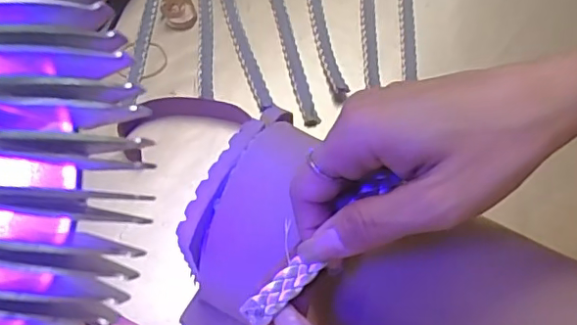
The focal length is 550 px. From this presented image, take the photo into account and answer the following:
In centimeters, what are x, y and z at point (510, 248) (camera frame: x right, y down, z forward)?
(10.6, 4.2, 26.9)

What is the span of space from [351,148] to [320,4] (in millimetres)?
332

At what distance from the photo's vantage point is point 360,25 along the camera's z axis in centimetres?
50.9

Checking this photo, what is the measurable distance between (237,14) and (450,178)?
13.68 inches

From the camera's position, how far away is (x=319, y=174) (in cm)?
23.6

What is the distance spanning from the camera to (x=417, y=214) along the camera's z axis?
0.215m

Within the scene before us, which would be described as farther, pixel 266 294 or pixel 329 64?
pixel 329 64

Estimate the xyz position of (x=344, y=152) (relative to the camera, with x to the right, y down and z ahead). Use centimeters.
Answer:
(2.2, -0.4, 22.5)

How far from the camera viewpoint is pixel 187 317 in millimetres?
349

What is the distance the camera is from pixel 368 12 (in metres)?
0.516

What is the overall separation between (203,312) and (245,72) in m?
0.219

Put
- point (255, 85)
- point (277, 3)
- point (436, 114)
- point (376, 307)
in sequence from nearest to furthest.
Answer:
point (436, 114) < point (376, 307) < point (255, 85) < point (277, 3)

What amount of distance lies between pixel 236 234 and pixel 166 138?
0.535 feet

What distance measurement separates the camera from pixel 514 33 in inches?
20.36

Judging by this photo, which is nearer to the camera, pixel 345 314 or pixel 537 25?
pixel 345 314

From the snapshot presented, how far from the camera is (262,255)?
295 millimetres

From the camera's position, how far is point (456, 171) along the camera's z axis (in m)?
0.214

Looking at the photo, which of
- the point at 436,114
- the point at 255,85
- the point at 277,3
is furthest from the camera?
the point at 277,3

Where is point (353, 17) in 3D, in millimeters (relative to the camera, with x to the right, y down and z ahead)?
(58, -132, 517)

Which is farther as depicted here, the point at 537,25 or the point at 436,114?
the point at 537,25

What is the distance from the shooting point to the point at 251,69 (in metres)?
0.479

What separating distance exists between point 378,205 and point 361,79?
0.870 ft
